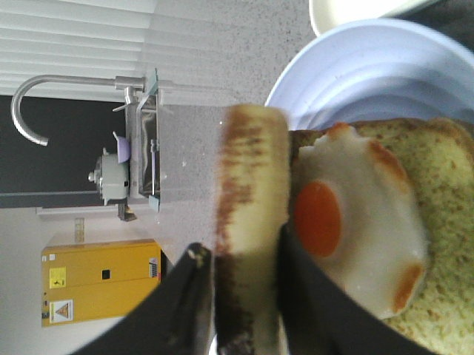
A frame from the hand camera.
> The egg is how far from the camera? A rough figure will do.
16 cm
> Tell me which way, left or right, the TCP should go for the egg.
Right
